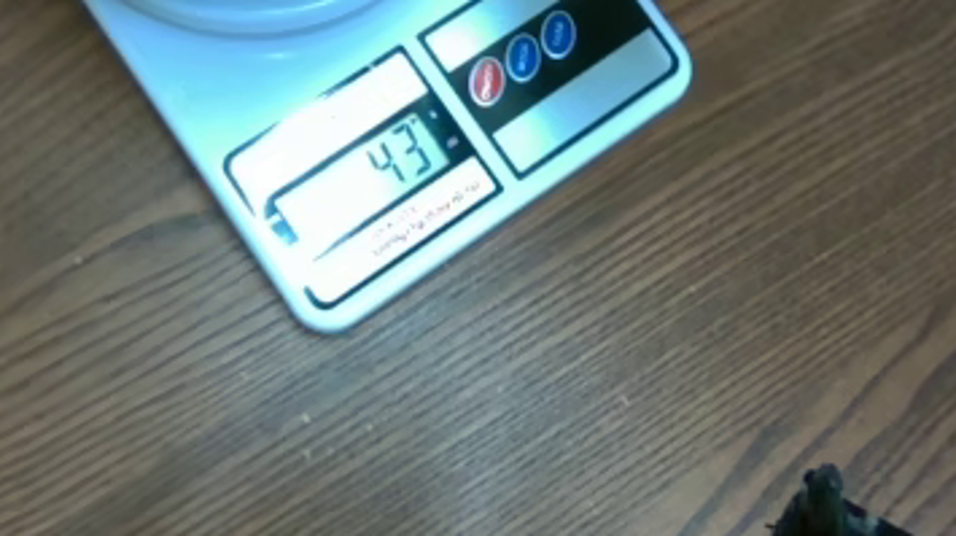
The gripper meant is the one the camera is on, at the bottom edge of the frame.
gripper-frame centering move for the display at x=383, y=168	right 0.4 centimetres; down 3.0 centimetres
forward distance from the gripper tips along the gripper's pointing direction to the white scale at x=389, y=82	19.2 centimetres
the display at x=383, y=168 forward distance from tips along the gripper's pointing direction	17.6 centimetres
